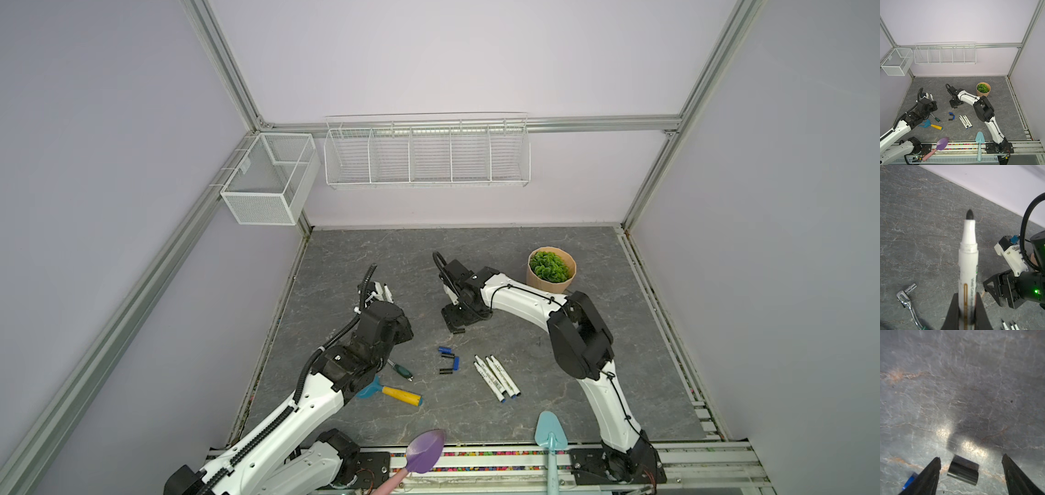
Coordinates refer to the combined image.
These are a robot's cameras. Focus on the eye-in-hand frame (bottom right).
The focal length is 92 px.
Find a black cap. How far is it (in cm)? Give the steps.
Position in the image: (963, 471)
Edge pixels: (950, 464), (978, 475)
Apparent size = √((978 - 950)² + (475 - 464)²) = 30 px
Physical size ≈ 3.6 cm
Depth = focal length × physical size / apparent size = 92 × 3.6 / 30 = 11.0 cm
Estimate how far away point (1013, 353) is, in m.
0.081
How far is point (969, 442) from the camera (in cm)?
10.4
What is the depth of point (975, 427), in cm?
9.9
